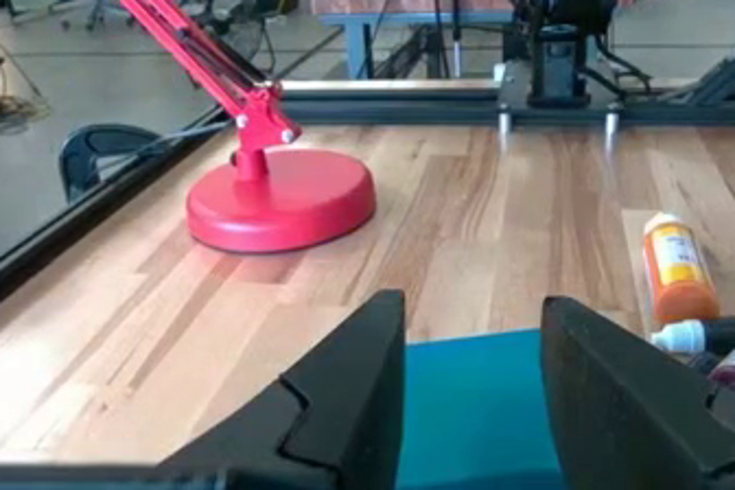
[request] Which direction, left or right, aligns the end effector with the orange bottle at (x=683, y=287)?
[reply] Right.
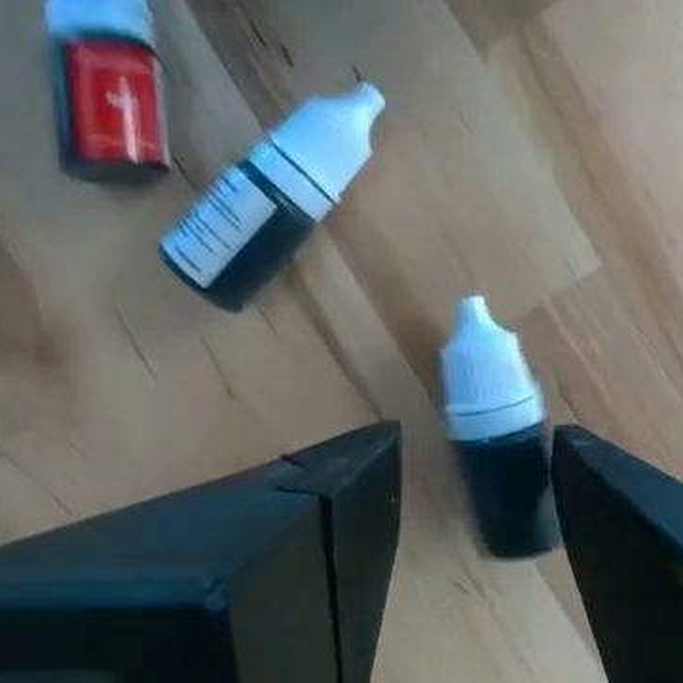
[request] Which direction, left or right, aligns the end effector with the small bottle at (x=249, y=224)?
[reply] Left.
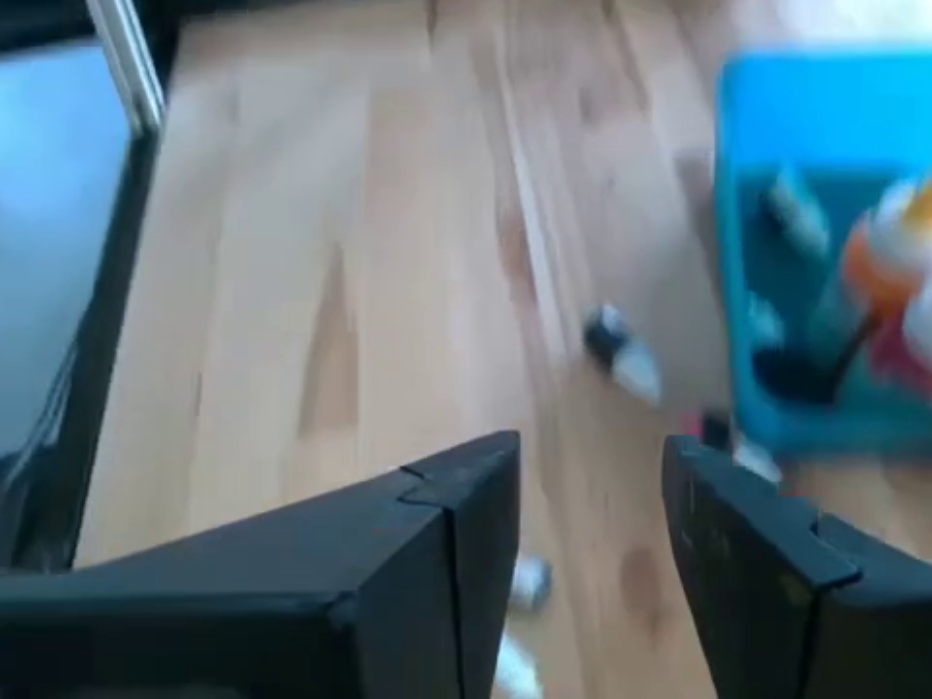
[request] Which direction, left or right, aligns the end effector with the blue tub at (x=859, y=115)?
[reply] Right.
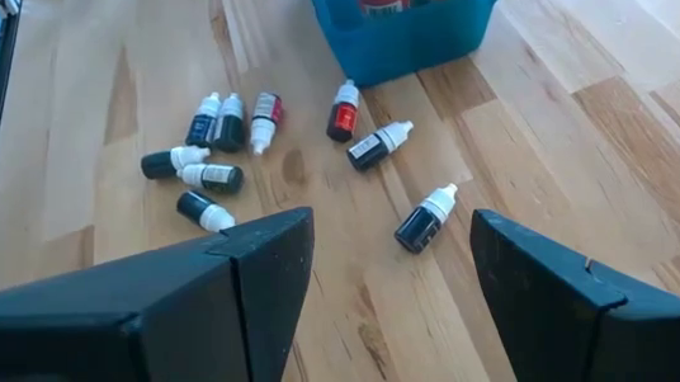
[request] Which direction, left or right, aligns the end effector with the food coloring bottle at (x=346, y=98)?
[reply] Left.
